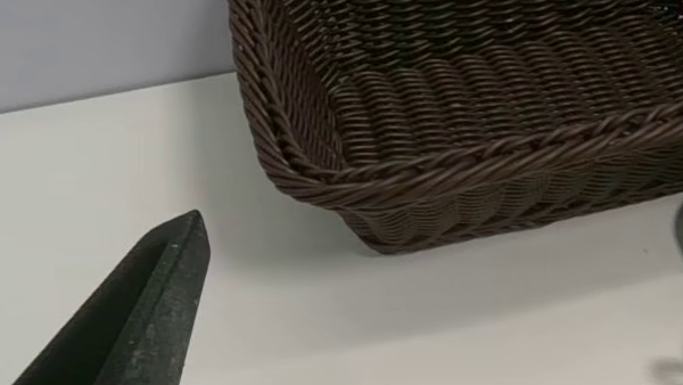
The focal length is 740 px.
Measured from the camera, the spot at pixel 6,253 is 428 millimetres away.
The spot at pixel 632,125 appears at a camera distance of 290 millimetres.
The camera sees the spot at pixel 199,14 at a depth of 463 millimetres.
How much farther the spot at pixel 408,27 is than the spot at pixel 682,353 from the camera: 124 millimetres.
Measured from the camera, the spot at pixel 131,155 is 461 millimetres away.
Measured from the camera, the spot at pixel 337,55 is 453 millimetres away.
